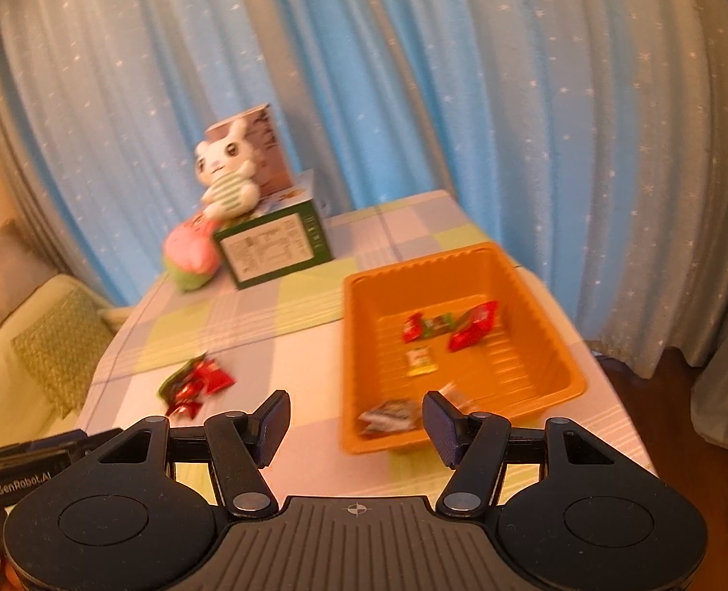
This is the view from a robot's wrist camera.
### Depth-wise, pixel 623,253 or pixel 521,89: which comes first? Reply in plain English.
Comparing how far pixel 623,253 and pixel 521,89 are from the camera, the nearer is pixel 521,89.

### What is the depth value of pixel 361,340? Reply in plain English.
From the lens, pixel 361,340 is about 16 inches away.

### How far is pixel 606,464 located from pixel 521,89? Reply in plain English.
The straight-line distance between pixel 606,464 and pixel 521,89 is 34 inches.

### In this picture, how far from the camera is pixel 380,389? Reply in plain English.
The z-distance from the camera to pixel 380,389 is 16 inches.

